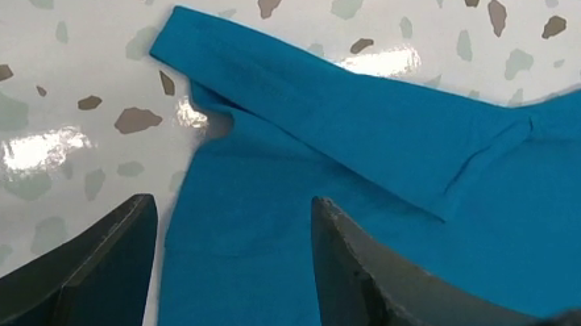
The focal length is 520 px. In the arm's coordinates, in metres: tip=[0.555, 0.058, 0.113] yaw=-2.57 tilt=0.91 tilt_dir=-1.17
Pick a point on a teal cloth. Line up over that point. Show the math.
Teal cloth: at (531, 205)
Spot straight below the gripper: (194, 182)
Offset right in the image ≈ 0.191 m
Offset up in the image ≈ -0.016 m
Image right, in the arm's axes = (cos(yaw), sin(yaw)) = (cos(-2.57), sin(-2.57)) = (-0.841, -0.541)
Image up, in the arm's axes = (-sin(yaw), cos(yaw)) = (0.541, -0.841)
Move = offset right × image right + offset up × image up = 0.191 × (-0.841, -0.541) + (-0.016) × (0.541, -0.841) = (-0.169, -0.090) m
Target = tip + move = (0.555, 0.058) + (-0.169, -0.090) = (0.386, -0.032) m
Distance to move = √((-0.169)² + (-0.090)²) = 0.191 m
Already lined up (within 0.02 m)? 0.191 ≥ 0.02, so no
